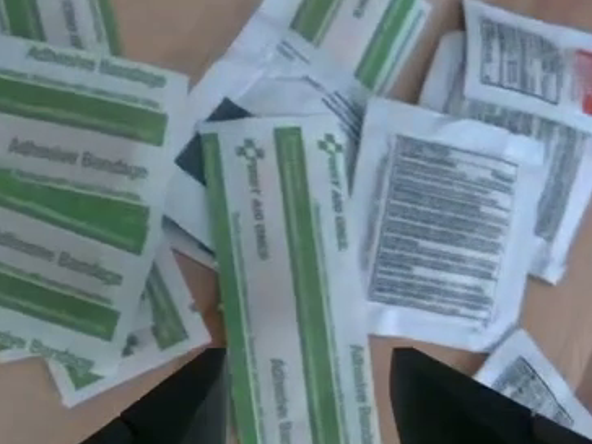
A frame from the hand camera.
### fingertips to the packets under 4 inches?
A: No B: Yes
B

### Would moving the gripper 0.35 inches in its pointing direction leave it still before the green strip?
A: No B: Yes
B

